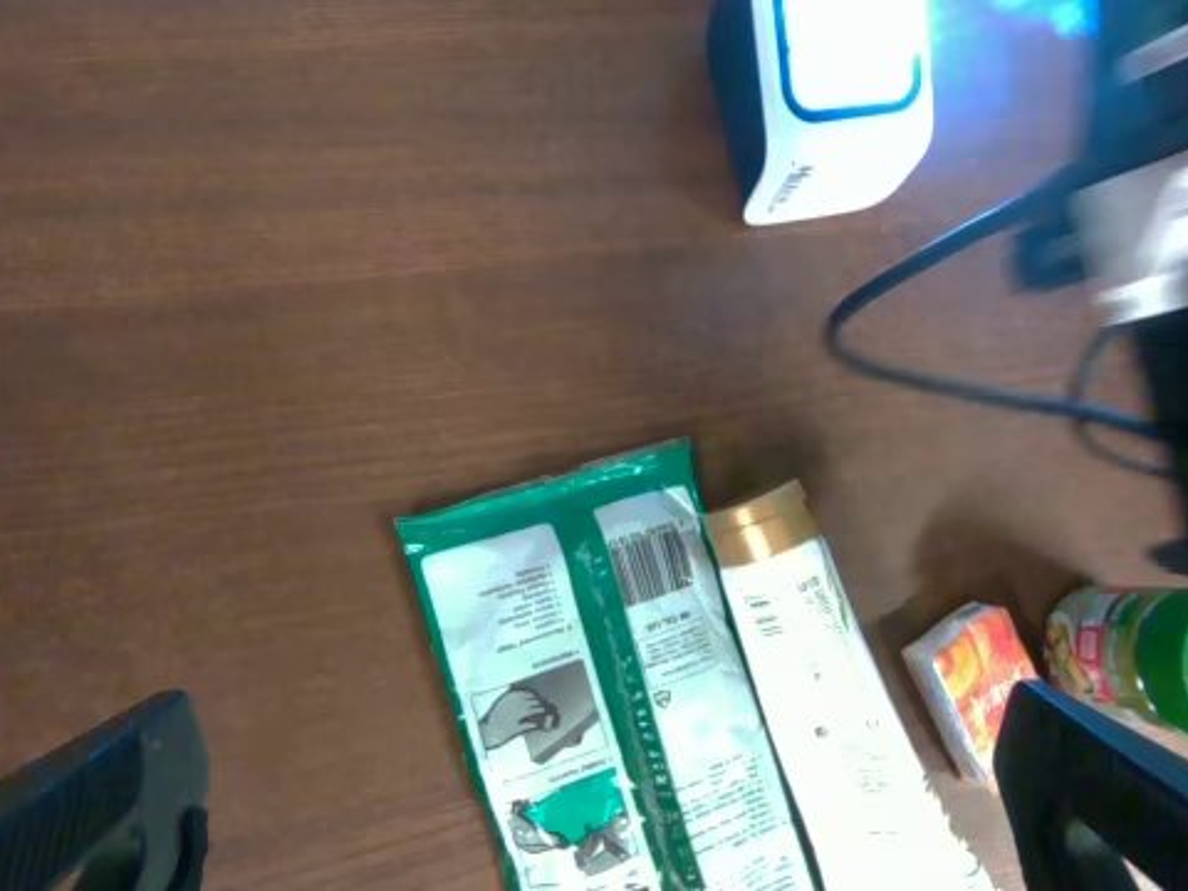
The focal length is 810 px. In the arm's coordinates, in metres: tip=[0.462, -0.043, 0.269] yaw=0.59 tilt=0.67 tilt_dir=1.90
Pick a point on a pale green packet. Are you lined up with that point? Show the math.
Pale green packet: pixel (563, 568)
Going straight down, the gripper lands at: (484, 632)
Gap right in the image ≈ 0.035 m
Gap up in the image ≈ 0.028 m
Image right, in the arm's axes = (cos(yaw), sin(yaw)) = (cos(0.59), sin(0.59)) = (0.831, 0.556)
Image up, in the arm's axes = (-sin(yaw), cos(yaw)) = (-0.556, 0.831)
Move = gap right · image right + gap up · image up = 0.035 · (0.831, 0.556) + 0.028 · (-0.556, 0.831) = (0.014, 0.043) m
New position = tip + move = (0.462, -0.043) + (0.014, 0.043) = (0.476, 0.000) m
Length of the move = √(0.014² + 0.043²) = 0.045 m
Lined up (within 0.02 m)? 0.045 ≥ 0.02, so no
